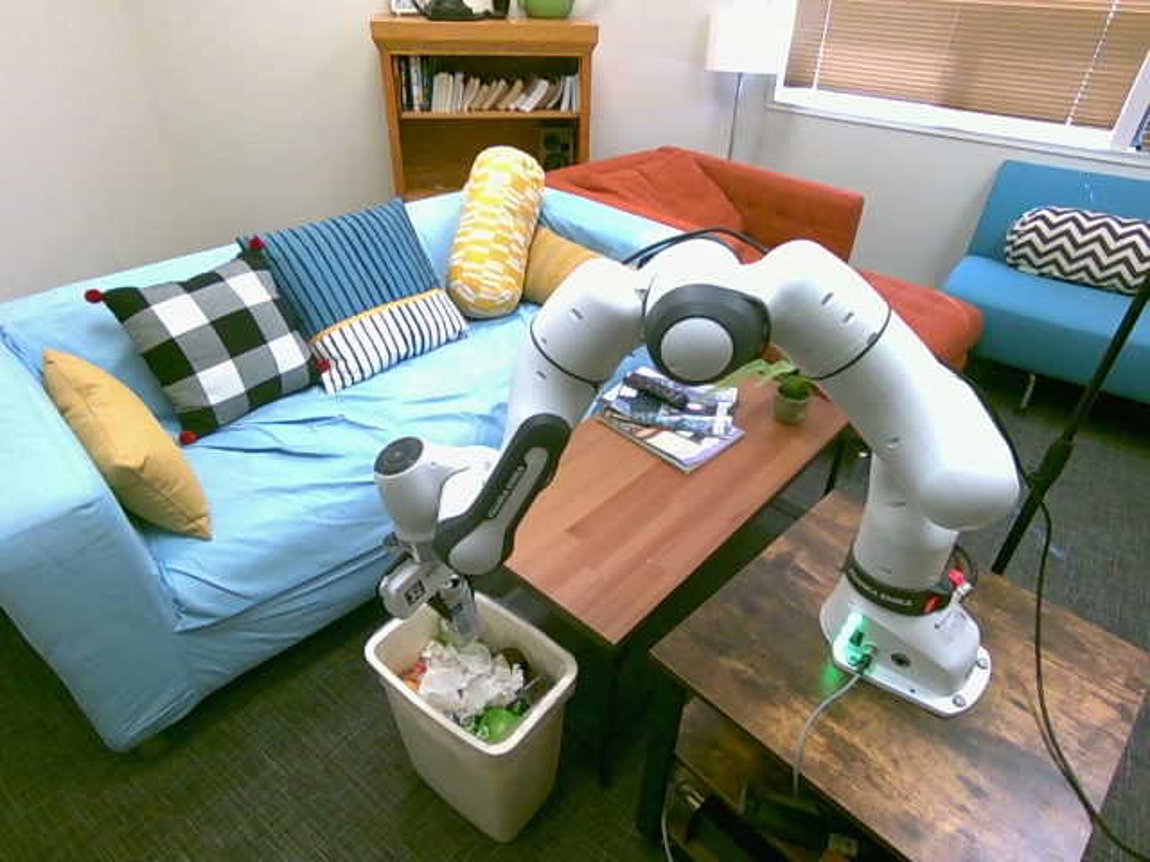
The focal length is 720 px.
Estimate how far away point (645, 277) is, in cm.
76.5
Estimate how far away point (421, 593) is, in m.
1.03
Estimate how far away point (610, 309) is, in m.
0.76
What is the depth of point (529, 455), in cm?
81.5
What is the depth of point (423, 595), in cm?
103.6
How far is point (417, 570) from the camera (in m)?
1.01
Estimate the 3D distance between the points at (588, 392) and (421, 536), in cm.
32.3
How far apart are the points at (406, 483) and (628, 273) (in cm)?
38.2
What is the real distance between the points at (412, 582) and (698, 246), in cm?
59.7
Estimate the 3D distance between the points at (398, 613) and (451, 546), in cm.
20.6
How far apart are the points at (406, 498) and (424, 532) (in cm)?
7.1
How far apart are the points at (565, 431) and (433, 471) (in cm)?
20.7
